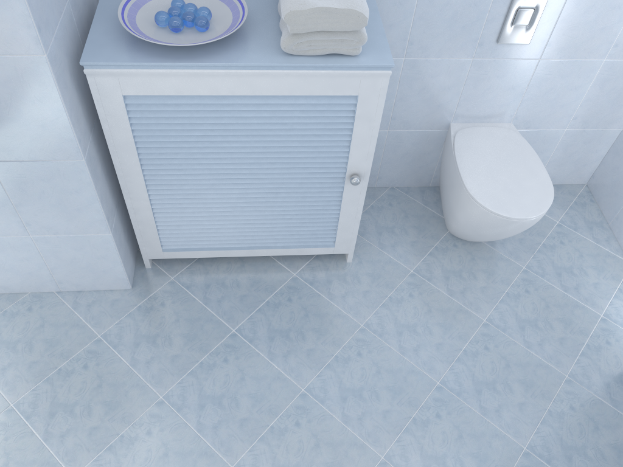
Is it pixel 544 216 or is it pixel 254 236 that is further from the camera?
pixel 544 216

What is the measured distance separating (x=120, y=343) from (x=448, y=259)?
1302 mm

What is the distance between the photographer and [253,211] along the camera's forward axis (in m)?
1.89

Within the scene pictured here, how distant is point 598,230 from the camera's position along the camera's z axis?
236 centimetres

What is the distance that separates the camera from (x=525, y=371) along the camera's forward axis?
1920 millimetres

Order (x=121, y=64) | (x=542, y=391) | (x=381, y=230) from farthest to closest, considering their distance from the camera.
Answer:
(x=381, y=230) → (x=542, y=391) → (x=121, y=64)

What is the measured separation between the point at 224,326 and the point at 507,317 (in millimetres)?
1067

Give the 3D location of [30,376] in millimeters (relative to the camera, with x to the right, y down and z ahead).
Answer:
(-937, 477, 1797)

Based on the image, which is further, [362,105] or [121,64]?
[362,105]

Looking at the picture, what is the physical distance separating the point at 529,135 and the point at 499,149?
11.1 inches

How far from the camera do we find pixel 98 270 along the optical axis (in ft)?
6.31

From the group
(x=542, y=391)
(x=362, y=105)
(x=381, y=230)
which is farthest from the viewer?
(x=381, y=230)

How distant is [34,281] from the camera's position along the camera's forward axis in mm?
1940

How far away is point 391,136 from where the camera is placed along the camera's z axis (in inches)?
87.0

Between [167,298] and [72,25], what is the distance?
99cm

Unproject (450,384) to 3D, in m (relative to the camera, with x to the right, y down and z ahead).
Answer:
(0.48, 0.52, 1.87)

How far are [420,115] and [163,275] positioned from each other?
1182mm

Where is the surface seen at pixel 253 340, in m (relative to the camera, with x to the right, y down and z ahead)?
(-0.21, 0.38, 1.93)

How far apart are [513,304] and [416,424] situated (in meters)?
0.65

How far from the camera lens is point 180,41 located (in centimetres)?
142

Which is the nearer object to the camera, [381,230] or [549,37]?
[549,37]

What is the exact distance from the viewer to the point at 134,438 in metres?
1.69

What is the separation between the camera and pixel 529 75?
2.02m
